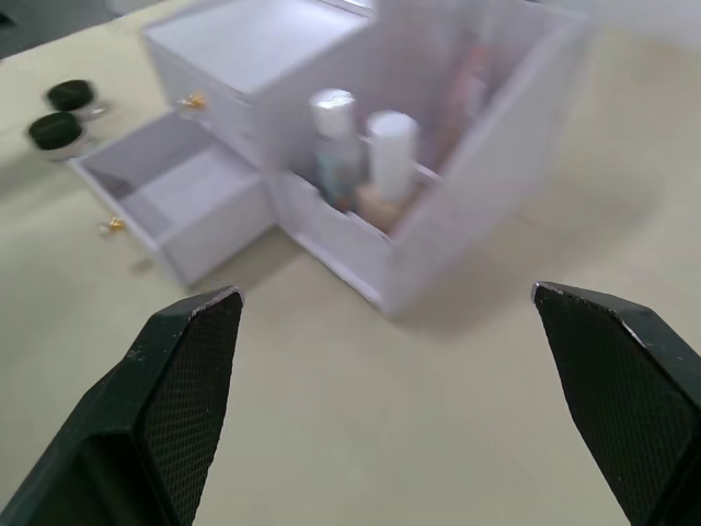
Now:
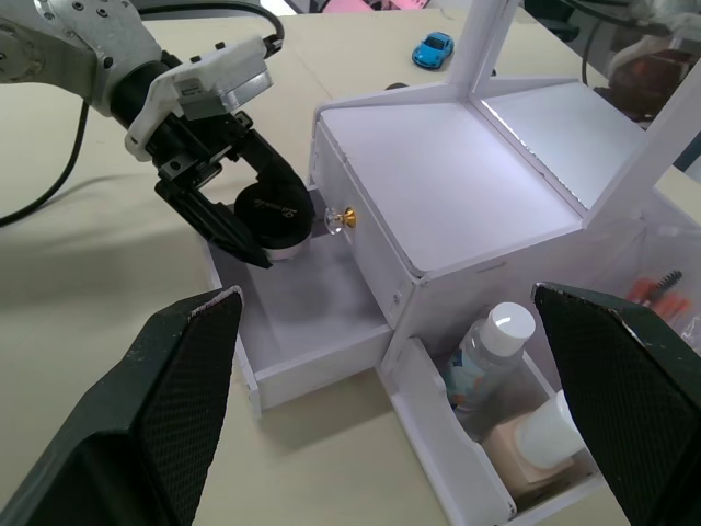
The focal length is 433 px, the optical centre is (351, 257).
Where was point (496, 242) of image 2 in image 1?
[307, 58]
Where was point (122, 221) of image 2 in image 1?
[27, 209]
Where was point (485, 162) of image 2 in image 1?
[294, 18]
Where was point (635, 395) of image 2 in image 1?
on the gripper
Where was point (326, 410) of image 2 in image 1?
[248, 270]
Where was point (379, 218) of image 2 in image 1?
[209, 78]
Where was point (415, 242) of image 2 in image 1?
[239, 79]
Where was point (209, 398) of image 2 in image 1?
on the gripper
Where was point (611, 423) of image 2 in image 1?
on the gripper
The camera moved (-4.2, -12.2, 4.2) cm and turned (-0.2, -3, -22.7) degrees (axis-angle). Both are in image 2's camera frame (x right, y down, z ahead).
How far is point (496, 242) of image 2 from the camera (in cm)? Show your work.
Match in image 1: (307, 58)
Lens distortion: small
Without the rotation = (307, 58) rotated by (0.2, 3, 22.7) degrees = (410, 59)
Parallax in y = 59 - 242 = -183 px
Pixels from centre = 59 - 257 = -198 px
Depth = (focal length · move down - pixels from centre · move ahead) / parallax = (433 · (-12.2) - (-198) · 4.2) / (-183) = (-5282.6 - (-831.6)) / (-183) = -4451 / (-183) = 24.3 cm
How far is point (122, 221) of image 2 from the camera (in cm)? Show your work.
Match in image 1: (27, 209)
Lens distortion: small
Without the rotation = (27, 209) rotated by (0.2, 3, 22.7) degrees = (102, 96)
Parallax in y = 96 - 221 = -125 px
Pixels from centre = 96 - 257 = -161 px
Depth = (focal length · move down - pixels from centre · move ahead) / parallax = (433 · (-12.2) - (-161) · 4.2) / (-125) = (-5282.6 - (-676.2)) / (-125) = -4606.4 / (-125) = 36.9 cm
